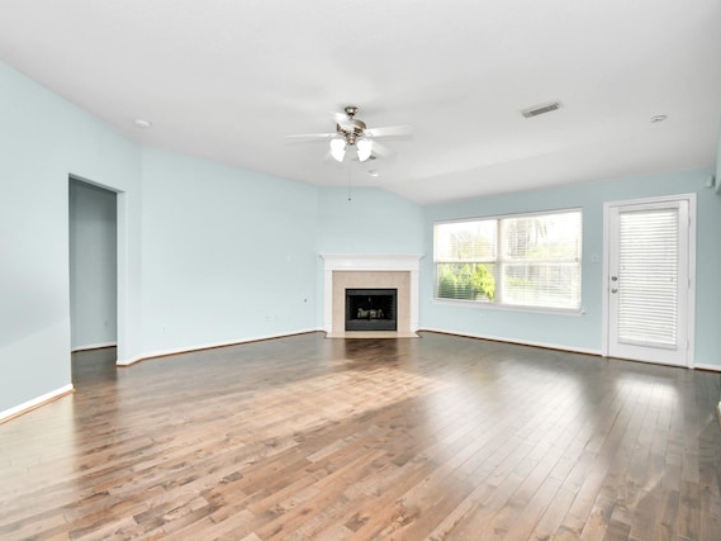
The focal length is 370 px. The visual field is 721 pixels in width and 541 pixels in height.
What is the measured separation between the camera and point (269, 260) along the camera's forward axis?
6010 mm

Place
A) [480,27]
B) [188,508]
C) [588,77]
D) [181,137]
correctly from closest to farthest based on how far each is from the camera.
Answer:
[188,508]
[480,27]
[588,77]
[181,137]

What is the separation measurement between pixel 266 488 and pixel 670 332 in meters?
4.97

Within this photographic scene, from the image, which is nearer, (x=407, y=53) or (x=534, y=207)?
(x=407, y=53)

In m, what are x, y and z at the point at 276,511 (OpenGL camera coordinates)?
(-0.40, -1.17, -1.78)

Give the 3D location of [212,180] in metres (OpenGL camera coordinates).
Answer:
(-2.12, 1.29, -5.28)

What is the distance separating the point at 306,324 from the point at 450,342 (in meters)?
2.52

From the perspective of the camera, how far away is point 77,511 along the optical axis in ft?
5.82

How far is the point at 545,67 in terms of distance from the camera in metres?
2.61

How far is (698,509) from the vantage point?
1767mm

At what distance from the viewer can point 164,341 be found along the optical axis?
4.87 m

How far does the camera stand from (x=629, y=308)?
4704 millimetres

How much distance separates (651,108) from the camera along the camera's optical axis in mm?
3165

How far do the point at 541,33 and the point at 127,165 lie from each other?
4.43 metres

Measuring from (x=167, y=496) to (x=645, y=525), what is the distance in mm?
2313

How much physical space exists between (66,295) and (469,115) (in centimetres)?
417

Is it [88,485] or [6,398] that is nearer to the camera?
[88,485]

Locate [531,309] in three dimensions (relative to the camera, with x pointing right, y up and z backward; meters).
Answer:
(2.62, -0.60, -5.54)

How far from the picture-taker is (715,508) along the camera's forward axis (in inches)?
69.9

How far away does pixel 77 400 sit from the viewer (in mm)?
3251

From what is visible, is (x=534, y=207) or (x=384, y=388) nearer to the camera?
(x=384, y=388)

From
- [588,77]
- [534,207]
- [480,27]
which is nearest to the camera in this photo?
[480,27]

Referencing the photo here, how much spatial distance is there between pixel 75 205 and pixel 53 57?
3133 mm
